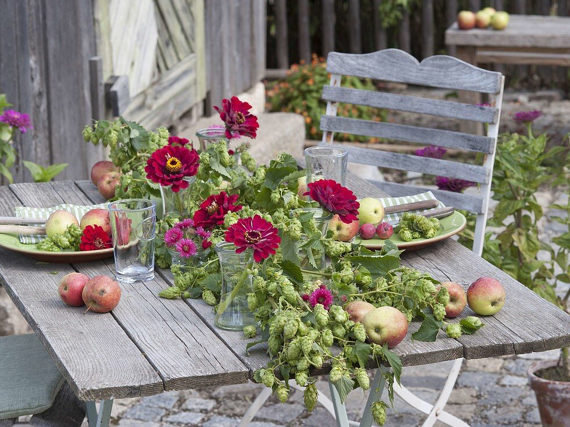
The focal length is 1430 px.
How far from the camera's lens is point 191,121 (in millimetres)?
9861

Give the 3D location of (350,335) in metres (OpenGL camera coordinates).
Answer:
(0.12, -0.23, -2.70)

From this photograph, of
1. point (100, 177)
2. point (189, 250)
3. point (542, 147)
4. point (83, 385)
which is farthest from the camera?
point (542, 147)

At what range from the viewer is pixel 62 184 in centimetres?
473

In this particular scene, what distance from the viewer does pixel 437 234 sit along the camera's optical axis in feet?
12.0

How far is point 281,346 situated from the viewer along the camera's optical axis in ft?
8.60

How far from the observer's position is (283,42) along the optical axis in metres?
15.3

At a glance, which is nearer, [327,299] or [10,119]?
[327,299]

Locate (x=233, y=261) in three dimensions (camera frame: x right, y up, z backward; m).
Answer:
(-0.10, -0.10, -2.88)

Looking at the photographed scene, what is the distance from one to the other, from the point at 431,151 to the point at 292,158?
76.5 inches

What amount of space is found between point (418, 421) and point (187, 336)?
2752 mm

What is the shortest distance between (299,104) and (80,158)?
530 cm

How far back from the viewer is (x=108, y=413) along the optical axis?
11.7 ft

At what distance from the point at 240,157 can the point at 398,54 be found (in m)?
1.71

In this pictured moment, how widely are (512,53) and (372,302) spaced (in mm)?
8935

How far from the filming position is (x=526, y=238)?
5.39 metres

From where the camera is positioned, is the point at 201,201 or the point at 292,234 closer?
the point at 292,234

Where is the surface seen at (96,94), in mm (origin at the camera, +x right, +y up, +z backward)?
(-905, 571, -6856)

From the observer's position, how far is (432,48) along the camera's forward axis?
611 inches

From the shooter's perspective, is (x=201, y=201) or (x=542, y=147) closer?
(x=201, y=201)

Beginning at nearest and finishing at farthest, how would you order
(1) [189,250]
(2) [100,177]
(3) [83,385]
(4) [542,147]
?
(3) [83,385] < (1) [189,250] < (2) [100,177] < (4) [542,147]

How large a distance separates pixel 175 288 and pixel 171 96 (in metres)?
5.73

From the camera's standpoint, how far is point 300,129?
1055 cm
